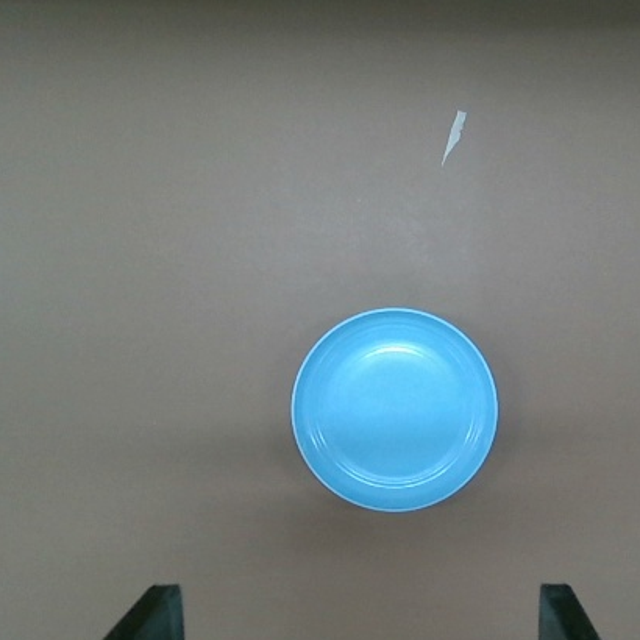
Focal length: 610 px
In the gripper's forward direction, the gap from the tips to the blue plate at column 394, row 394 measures 17.1 in.
